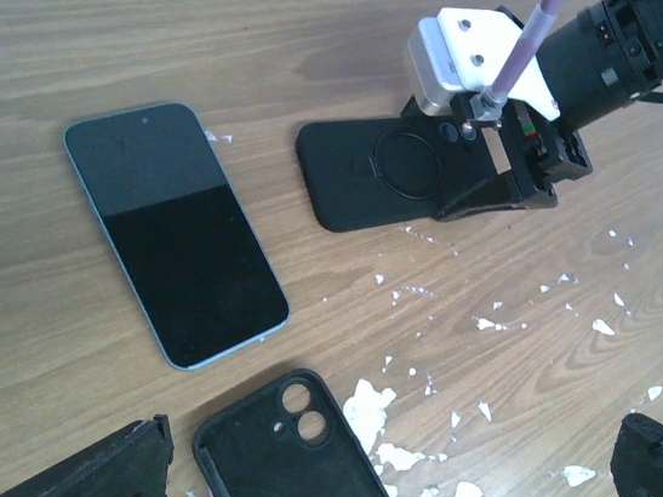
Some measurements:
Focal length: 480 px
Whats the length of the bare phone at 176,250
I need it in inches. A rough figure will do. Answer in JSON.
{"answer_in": 6}
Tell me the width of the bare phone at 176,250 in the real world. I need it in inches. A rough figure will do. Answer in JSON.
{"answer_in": 3}
